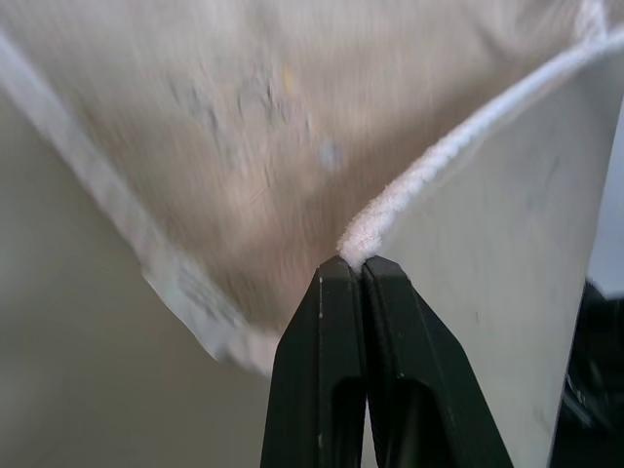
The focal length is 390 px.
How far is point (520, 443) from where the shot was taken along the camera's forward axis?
18.7cm

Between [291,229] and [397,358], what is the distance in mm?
72

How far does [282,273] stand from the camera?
4.75 inches

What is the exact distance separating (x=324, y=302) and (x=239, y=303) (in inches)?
1.73

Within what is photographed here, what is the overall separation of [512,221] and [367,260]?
0.579 feet

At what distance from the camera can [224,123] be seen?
0.411 feet

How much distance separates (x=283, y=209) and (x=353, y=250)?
42 millimetres

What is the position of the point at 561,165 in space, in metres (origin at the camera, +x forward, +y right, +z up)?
(0.275, 0.179, 0.051)

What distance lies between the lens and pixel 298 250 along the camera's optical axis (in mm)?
126

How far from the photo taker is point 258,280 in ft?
0.378

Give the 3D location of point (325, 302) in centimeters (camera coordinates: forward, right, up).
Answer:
(7.2, 0.2, -1.2)

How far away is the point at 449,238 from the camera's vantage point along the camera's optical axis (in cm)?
18.6

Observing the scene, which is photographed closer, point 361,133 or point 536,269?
point 361,133

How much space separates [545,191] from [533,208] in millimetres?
23

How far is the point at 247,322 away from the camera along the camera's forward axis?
10.8 centimetres

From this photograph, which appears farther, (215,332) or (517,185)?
(517,185)

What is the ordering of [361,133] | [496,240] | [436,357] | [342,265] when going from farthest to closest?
[496,240]
[361,133]
[342,265]
[436,357]

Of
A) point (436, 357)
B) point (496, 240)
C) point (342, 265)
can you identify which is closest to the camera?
point (436, 357)

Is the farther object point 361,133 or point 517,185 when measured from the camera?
point 517,185

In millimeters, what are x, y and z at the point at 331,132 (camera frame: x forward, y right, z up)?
(147, 7, 40)

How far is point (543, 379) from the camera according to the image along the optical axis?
20.9 centimetres

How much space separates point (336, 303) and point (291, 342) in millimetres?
11

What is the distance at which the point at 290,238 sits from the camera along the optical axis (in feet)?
0.413
